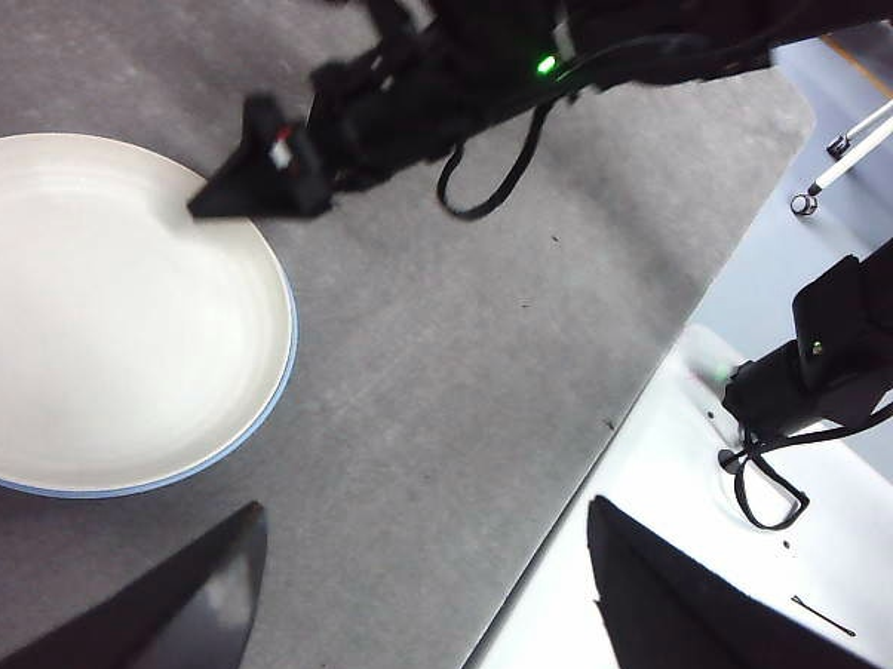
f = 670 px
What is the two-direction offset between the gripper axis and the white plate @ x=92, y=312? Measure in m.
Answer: Shift 0.174 m left and 0.029 m down.
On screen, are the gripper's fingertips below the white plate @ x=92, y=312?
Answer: Yes.
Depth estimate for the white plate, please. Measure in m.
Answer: The camera is 0.348 m from the white plate.
